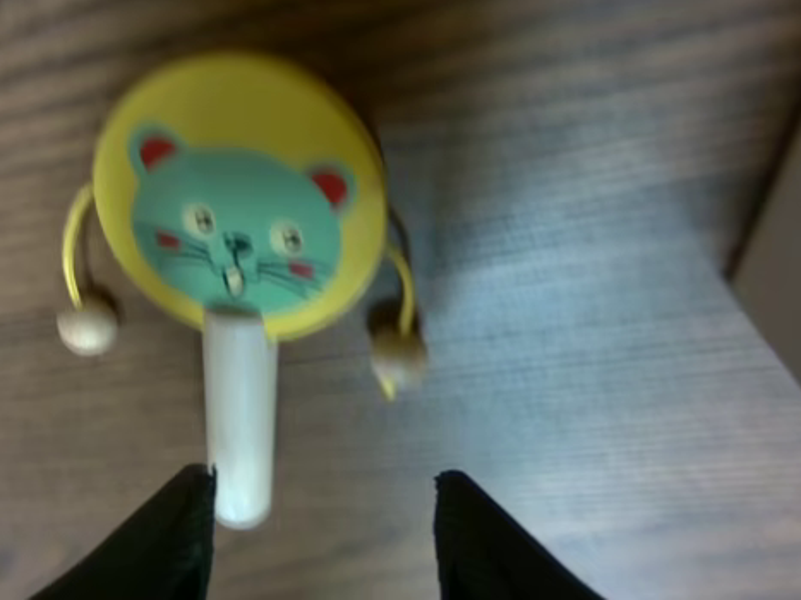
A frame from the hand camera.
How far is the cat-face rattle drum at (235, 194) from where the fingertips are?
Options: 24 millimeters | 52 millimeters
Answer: 52 millimeters
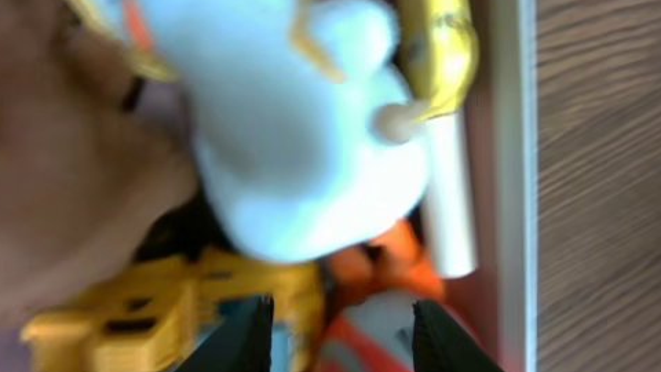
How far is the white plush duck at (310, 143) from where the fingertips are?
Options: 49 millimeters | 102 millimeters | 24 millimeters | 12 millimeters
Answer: 49 millimeters
